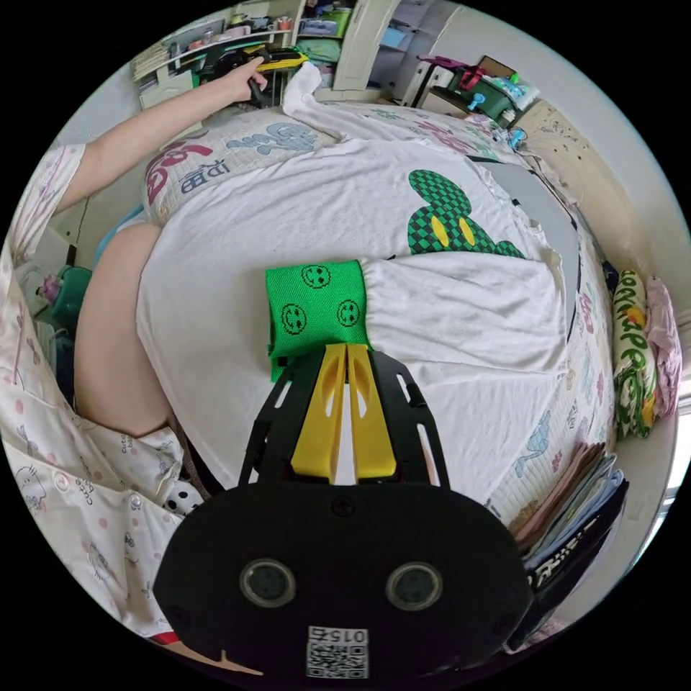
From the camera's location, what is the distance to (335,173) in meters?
0.270

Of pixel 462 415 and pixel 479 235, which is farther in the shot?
pixel 479 235

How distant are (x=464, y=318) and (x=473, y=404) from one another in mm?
118

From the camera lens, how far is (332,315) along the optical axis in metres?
0.195

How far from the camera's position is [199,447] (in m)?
0.179

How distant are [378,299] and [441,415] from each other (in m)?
0.160

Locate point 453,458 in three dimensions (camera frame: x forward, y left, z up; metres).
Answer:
(0.220, -0.146, -0.142)

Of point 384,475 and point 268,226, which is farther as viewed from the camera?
point 268,226

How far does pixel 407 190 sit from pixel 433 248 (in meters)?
0.134

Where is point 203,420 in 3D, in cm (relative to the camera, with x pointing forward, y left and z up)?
(18.3, 15.3, -7.8)

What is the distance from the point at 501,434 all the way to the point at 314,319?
0.314 m

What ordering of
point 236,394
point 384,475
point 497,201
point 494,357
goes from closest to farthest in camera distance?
point 384,475, point 236,394, point 494,357, point 497,201

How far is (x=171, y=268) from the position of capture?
20.3 centimetres

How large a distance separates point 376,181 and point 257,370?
1.158ft

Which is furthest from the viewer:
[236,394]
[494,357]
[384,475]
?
[494,357]

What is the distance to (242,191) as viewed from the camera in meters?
0.239

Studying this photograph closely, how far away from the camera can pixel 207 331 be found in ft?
0.658

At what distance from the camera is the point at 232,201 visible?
23.3 cm

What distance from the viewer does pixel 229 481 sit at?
0.577 ft

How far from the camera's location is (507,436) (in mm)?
236

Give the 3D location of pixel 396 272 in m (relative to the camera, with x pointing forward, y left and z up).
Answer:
(0.229, -0.065, 0.094)

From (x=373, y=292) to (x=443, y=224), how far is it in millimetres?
220

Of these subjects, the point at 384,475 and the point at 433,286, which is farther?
the point at 433,286
